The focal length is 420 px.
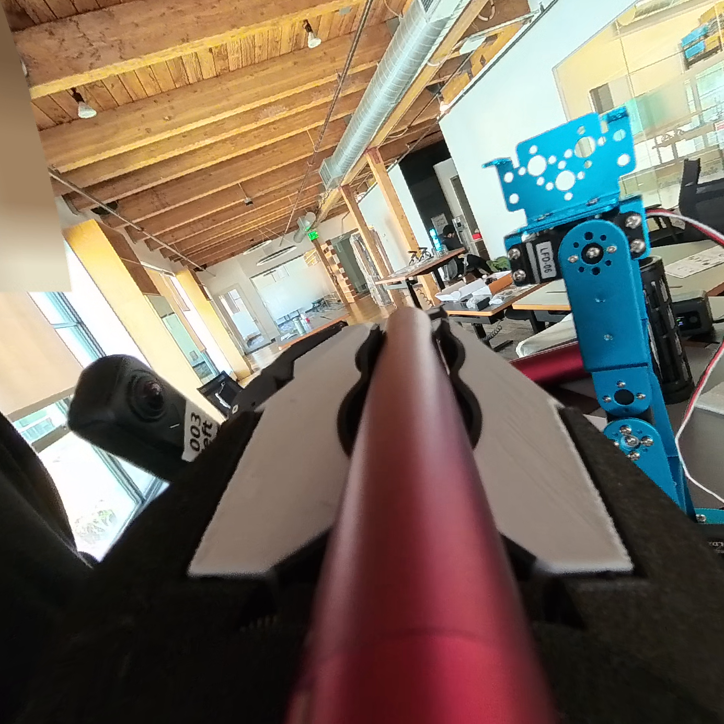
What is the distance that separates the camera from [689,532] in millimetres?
61

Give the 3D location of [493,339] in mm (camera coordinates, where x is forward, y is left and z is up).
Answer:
(4349, -1440, 237)

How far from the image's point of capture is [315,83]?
4.414m

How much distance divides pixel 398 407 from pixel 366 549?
0.033m

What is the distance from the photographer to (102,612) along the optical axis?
0.063 m

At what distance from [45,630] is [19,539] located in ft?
0.167

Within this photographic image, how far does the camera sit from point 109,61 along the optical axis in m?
2.987

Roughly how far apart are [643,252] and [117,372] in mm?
244

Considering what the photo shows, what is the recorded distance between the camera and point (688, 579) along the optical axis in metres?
0.055

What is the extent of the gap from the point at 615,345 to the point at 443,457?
13.5 cm

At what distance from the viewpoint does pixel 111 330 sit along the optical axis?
4586mm

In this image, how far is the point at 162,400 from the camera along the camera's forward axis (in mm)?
239

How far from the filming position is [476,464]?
0.245 ft

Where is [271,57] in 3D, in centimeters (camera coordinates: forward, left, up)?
(423.3, 81.2, 291.9)

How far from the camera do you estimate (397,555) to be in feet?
0.173

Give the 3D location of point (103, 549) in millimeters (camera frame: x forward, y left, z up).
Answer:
(3012, 1658, -1240)
